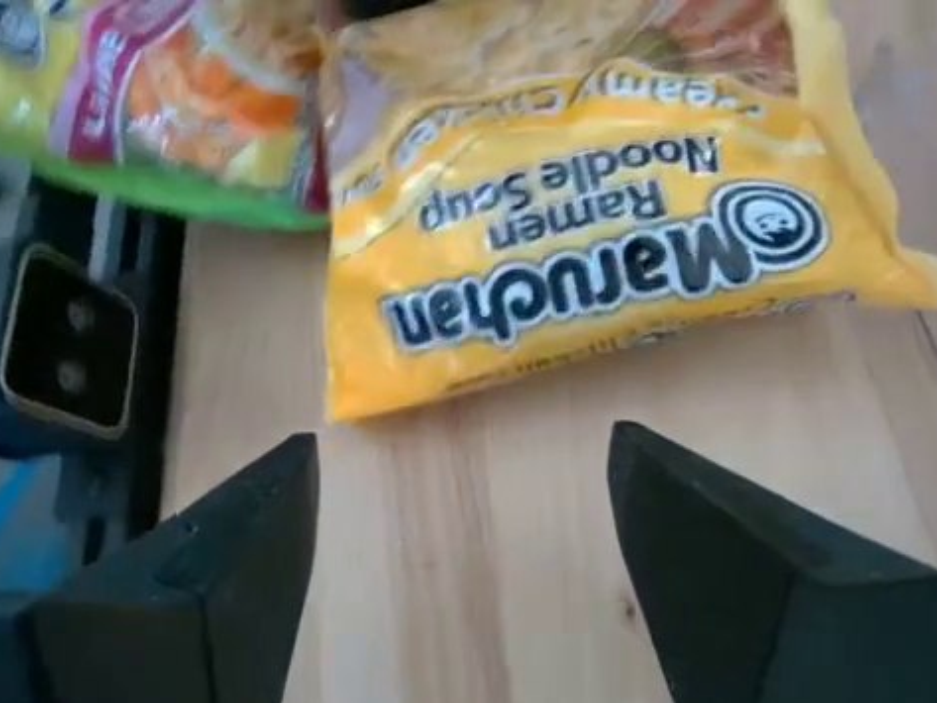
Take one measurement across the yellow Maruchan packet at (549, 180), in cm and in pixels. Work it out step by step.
Physical size ≈ 12.4 cm
Edge pixels: (334, 222), (857, 122)
Size in pixels = sqrt((857 - 334)^2 + (222 - 122)^2) = 532 px
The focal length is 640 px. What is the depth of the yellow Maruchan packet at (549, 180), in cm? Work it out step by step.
Distance from the camera = focal length * physical size / size in pixels = 640 * 12.4 / 532 = 14.9 cm
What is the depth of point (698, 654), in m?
0.079
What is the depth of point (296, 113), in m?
0.182
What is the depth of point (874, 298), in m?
0.138
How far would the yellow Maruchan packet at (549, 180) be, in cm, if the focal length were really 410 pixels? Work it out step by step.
Distance from the camera = focal length * physical size / size in pixels = 410 * 12.4 / 532 = 9.6 cm
